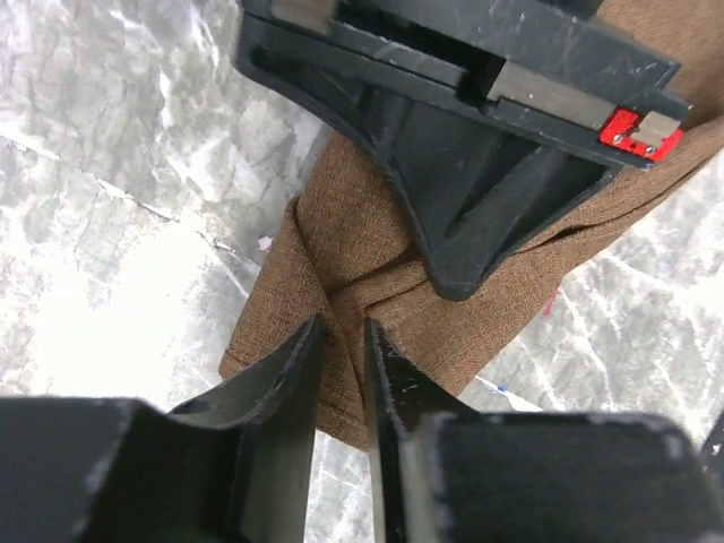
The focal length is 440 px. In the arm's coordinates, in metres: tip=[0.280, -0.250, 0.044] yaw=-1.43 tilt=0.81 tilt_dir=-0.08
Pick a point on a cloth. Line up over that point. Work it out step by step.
Cloth: at (343, 260)
Going straight down, the gripper lands at: (333, 315)
Error right in the picture ≈ 0.004 m
Error up in the picture ≈ 0.022 m
Picture right, in the arm's axes = (cos(yaw), sin(yaw)) = (cos(-1.43), sin(-1.43)) = (0.140, -0.990)
Picture up, in the arm's axes = (-sin(yaw), cos(yaw)) = (0.990, 0.140)
Move = error right × picture right + error up × picture up = 0.004 × (0.140, -0.990) + 0.022 × (0.990, 0.140) = (0.022, -0.001) m
Target = tip + move = (0.280, -0.250) + (0.022, -0.001) = (0.302, -0.251) m
Length of the move = √(0.022² + (-0.001)²) = 0.022 m
Lined up already (within 0.02 m)? 0.022 ≥ 0.02, so no
